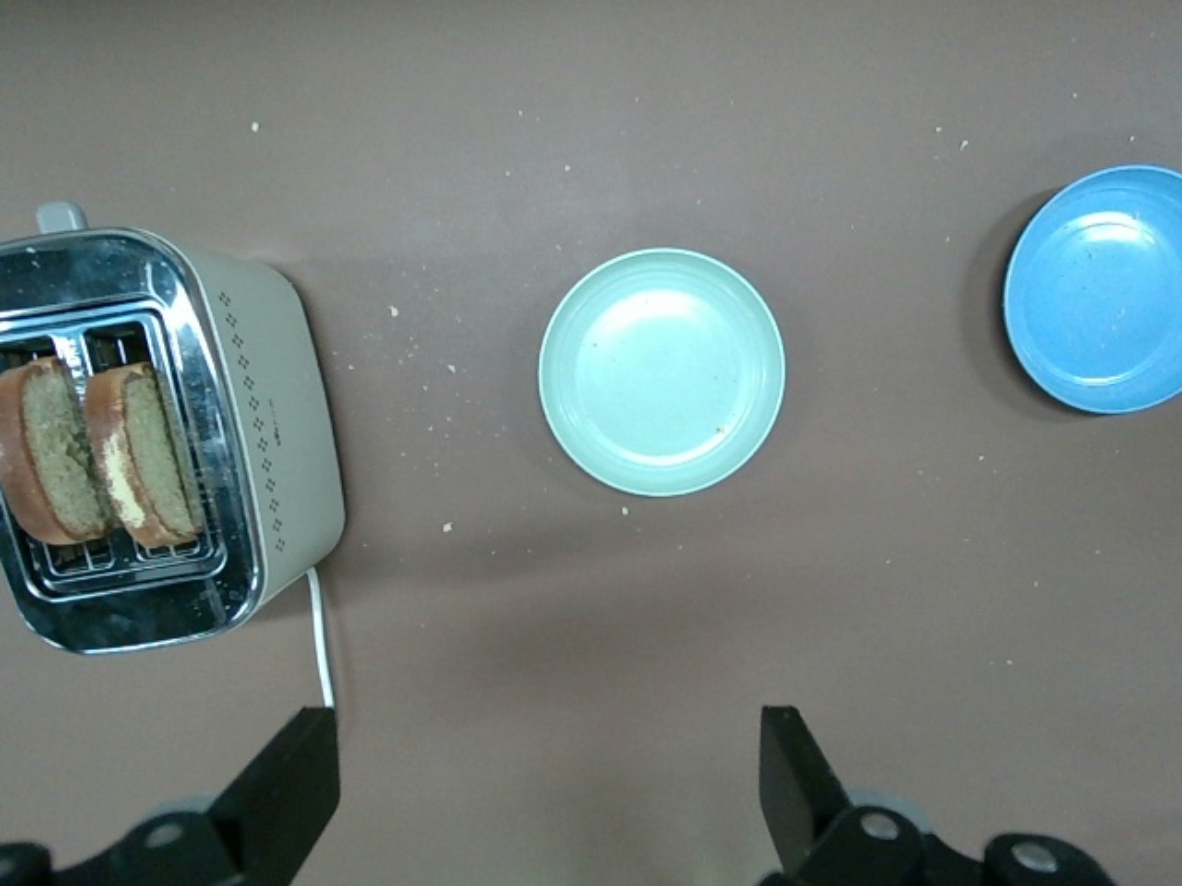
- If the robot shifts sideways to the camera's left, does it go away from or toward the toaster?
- Toward.
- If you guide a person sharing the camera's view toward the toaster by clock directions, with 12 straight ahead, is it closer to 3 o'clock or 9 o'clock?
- 9 o'clock.
